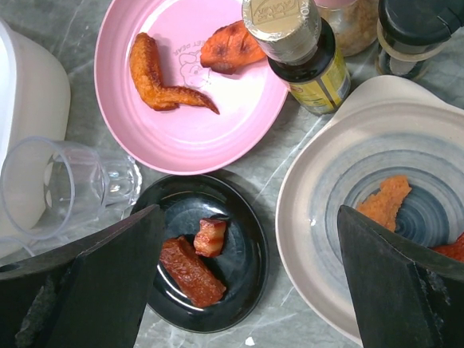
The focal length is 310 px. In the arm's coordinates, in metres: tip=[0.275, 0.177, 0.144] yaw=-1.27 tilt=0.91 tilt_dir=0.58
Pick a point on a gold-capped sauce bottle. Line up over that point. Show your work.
Gold-capped sauce bottle: at (282, 18)
Where the gripper would land: (304, 193)
Offset right in the picture: about 0.023 m, ignoring height (the point only appears left of the landing spot because of the viewpoint)
Offset up in the picture: about 0.078 m
Picture right, in the arm's axes = (cos(yaw), sin(yaw)) = (cos(-1.27), sin(-1.27)) = (0.296, -0.955)
Picture up, in the arm's axes = (-sin(yaw), cos(yaw)) = (0.955, 0.296)
Move = offset right * picture right + offset up * picture up = 0.023 * (0.296, -0.955) + 0.078 * (0.955, 0.296) = (0.081, 0.001) m
Target = tip + move = (0.275, 0.177) + (0.081, 0.001) = (0.356, 0.178) m
Distance to move = sqrt(0.081^2 + 0.001^2) = 0.081 m
Lined up to begin with (within 0.02 m)? 0.081 >= 0.02, so no
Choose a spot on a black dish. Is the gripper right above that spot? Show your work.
Black dish: at (188, 199)
Where the gripper would land: (304, 193)
Offset right in the picture: about -0.111 m
Offset up in the picture: about -0.009 m
Picture right, in the arm's axes = (cos(yaw), sin(yaw)) = (cos(-1.27), sin(-1.27)) = (0.296, -0.955)
Picture up, in the arm's axes = (-sin(yaw), cos(yaw)) = (0.955, 0.296)
Move = offset right * picture right + offset up * picture up = -0.111 * (0.296, -0.955) + (-0.009) * (0.955, 0.296) = (-0.041, 0.103) m
Target = tip + move = (0.275, 0.177) + (-0.041, 0.103) = (0.234, 0.280) m
Distance to move = sqrt((-0.041)^2 + 0.103^2) = 0.111 m
Lined up (within 0.02 m)? 0.111 >= 0.02, so no
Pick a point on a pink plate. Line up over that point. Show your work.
Pink plate: at (185, 140)
Where the gripper would land: (304, 193)
Offset right in the picture: about -0.116 m
Offset up in the picture: about 0.047 m
Picture right, in the arm's axes = (cos(yaw), sin(yaw)) = (cos(-1.27), sin(-1.27)) = (0.296, -0.955)
Picture up, in the arm's axes = (-sin(yaw), cos(yaw)) = (0.955, 0.296)
Move = offset right * picture right + offset up * picture up = -0.116 * (0.296, -0.955) + 0.047 * (0.955, 0.296) = (0.011, 0.125) m
Target = tip + move = (0.275, 0.177) + (0.011, 0.125) = (0.286, 0.302) m
Distance to move = sqrt(0.011^2 + 0.125^2) = 0.125 m
Lined up to begin with (within 0.02 m)? 0.125 >= 0.02, so no
